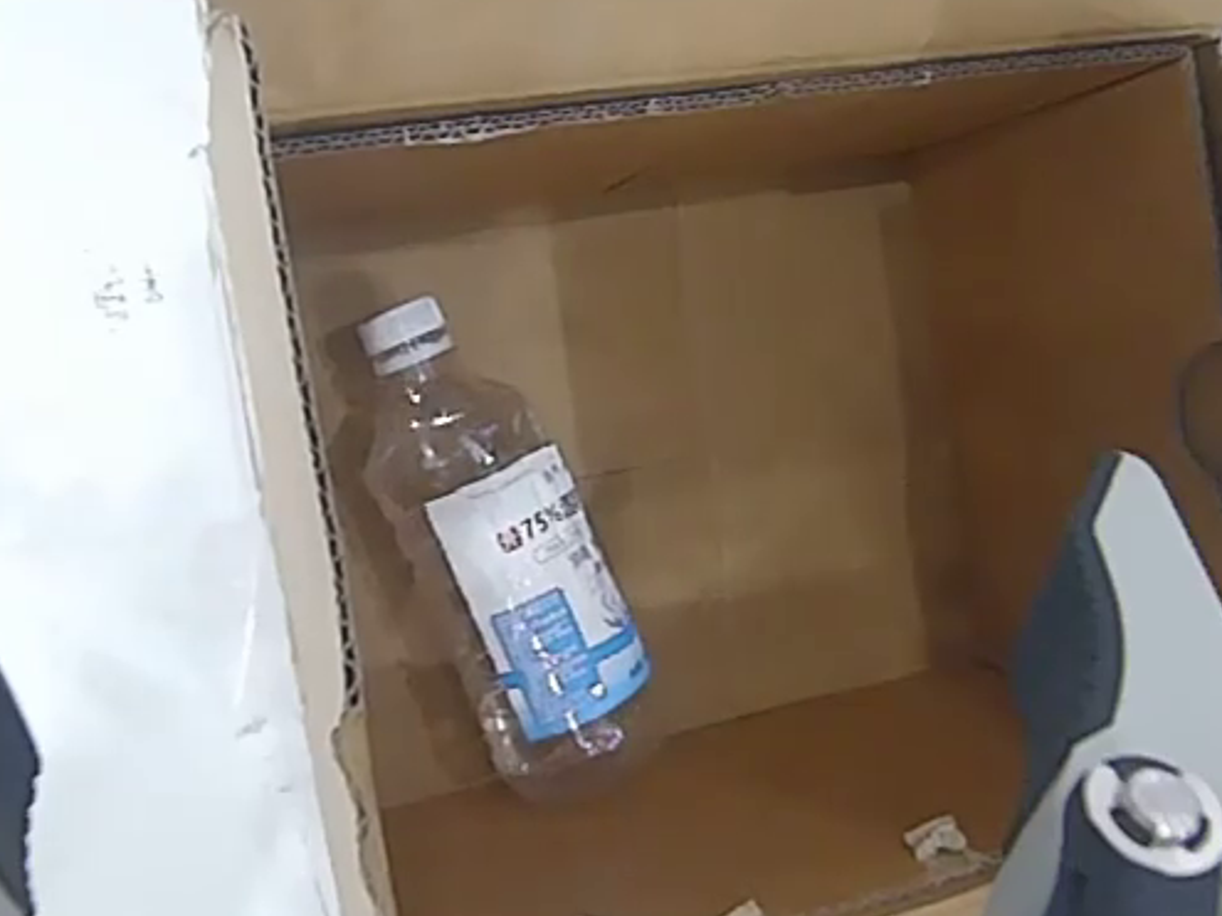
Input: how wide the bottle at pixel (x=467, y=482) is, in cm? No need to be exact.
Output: About 6 cm, judging by the image.
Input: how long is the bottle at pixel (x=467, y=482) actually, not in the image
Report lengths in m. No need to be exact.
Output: Looks like 0.18 m.
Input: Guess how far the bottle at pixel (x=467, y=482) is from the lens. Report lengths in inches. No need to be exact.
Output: The bottle at pixel (x=467, y=482) sits about 15 in away.
